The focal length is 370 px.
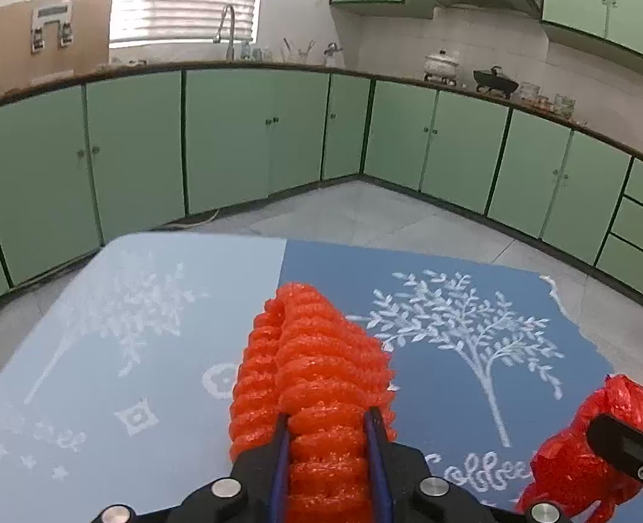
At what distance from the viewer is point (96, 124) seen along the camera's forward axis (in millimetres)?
1133

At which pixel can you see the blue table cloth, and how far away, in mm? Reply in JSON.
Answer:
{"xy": [89, 365], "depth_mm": 233}

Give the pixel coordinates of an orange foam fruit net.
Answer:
[314,371]

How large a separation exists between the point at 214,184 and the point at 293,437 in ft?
5.597

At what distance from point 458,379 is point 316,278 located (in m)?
0.167

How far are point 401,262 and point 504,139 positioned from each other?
1824 mm

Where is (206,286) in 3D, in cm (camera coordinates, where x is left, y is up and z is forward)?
(10.8, -2.2, 33.4)

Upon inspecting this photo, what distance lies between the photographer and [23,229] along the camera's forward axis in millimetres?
1032

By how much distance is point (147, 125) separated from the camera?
130.3 centimetres

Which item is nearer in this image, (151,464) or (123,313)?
(151,464)

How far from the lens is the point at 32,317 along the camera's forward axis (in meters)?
1.006

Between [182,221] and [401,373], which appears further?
[182,221]

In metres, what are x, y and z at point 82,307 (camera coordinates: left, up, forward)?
(0.227, -0.035, 0.294)

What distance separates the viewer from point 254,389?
0.115m

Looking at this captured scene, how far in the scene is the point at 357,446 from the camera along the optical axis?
0.303ft

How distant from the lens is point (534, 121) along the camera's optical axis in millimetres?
1655

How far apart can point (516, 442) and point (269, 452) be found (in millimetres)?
201

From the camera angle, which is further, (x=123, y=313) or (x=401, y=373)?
(x=123, y=313)

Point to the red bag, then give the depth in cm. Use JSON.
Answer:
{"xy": [587, 455], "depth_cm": 10.7}

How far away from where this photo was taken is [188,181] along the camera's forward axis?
1.562 m
